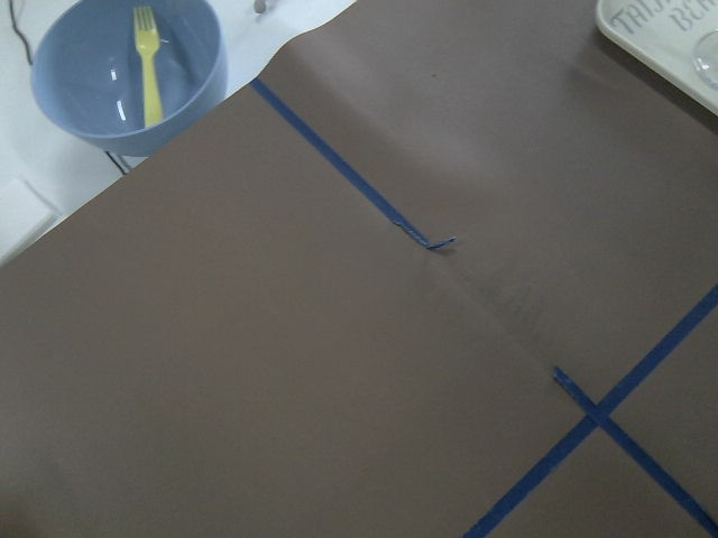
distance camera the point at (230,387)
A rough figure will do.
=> Around 0.39 metres
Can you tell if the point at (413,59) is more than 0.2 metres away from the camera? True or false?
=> True
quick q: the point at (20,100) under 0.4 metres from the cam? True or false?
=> False
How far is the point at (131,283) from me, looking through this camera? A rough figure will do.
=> Around 0.42 metres
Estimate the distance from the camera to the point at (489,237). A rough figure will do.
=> Around 0.41 metres
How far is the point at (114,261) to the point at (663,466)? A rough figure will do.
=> Around 0.43 metres
